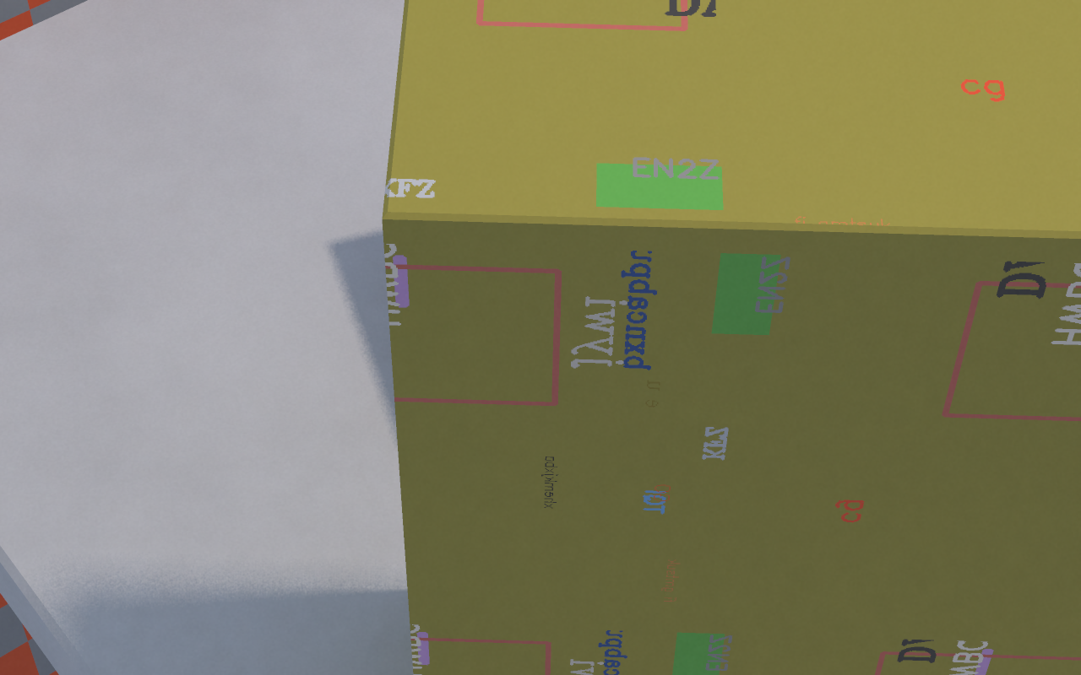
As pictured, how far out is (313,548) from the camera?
0.51 m

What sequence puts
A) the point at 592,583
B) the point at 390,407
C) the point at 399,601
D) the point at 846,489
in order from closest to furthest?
1. the point at 846,489
2. the point at 592,583
3. the point at 399,601
4. the point at 390,407

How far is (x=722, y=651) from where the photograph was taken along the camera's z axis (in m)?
0.41

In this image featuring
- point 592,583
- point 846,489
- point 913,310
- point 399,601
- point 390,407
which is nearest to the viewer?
point 913,310

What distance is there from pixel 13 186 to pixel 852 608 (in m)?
0.30

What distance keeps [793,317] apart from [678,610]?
0.285 feet

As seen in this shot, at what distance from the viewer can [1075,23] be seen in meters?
0.34

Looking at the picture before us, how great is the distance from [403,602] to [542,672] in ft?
0.30

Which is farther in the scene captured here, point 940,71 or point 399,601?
point 399,601

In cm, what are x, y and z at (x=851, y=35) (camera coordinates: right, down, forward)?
(5.0, -4.9, 34.3)

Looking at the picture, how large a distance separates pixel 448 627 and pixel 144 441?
154 millimetres

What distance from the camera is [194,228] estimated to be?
579mm

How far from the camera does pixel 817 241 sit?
0.32m

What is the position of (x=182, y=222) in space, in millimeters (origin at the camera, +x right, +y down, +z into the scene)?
(-98, -32, 581)

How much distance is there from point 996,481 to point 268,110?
304 millimetres

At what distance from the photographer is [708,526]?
376mm

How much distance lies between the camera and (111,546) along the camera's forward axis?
0.51m

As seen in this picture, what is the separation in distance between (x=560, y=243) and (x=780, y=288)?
1.39 inches

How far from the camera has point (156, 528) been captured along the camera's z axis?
0.52 m

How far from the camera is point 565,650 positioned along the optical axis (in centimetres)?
41.0

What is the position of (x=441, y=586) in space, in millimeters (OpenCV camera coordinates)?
(-18, 46, 394)

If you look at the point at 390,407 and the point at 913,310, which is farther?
the point at 390,407
